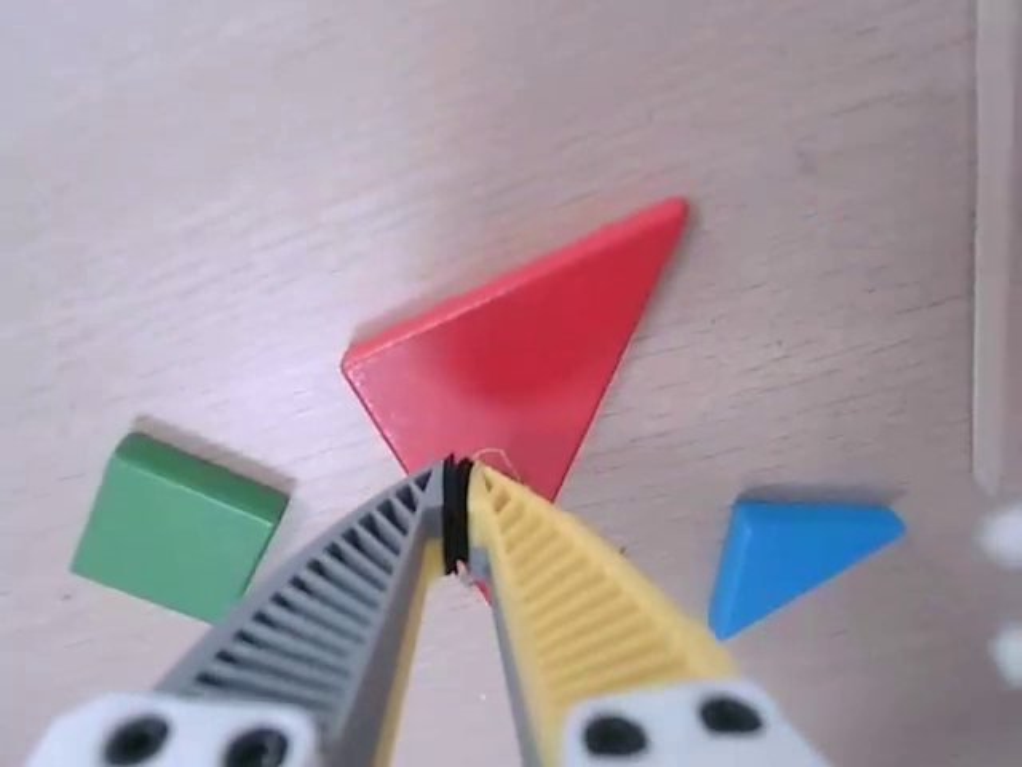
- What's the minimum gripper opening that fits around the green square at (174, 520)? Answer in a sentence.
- From the image, the width of the green square at (174, 520) is estimated at 3.4 centimeters.
